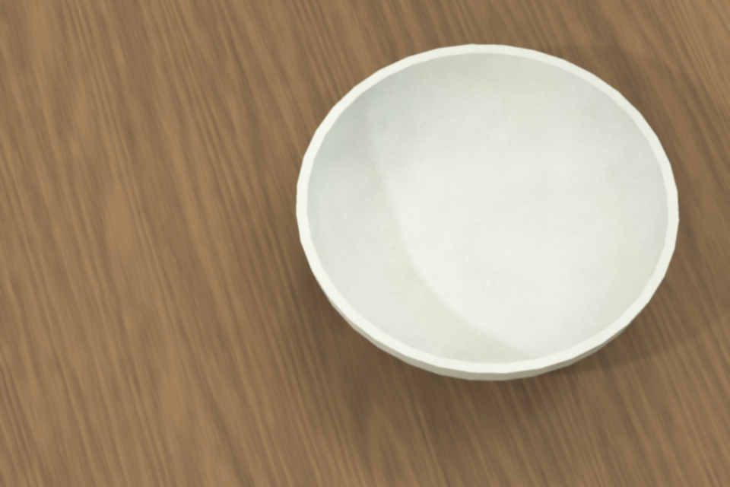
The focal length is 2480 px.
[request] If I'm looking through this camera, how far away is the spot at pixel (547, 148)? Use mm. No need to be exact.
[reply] 777 mm.
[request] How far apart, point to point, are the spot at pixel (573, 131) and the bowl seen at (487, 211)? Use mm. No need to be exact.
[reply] 37 mm.
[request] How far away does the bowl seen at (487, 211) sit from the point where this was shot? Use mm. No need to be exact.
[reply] 772 mm.
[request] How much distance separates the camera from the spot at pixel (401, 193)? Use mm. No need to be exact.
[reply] 774 mm.
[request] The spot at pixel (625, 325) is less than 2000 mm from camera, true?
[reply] Yes.
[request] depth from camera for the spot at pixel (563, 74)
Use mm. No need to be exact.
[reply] 764 mm.
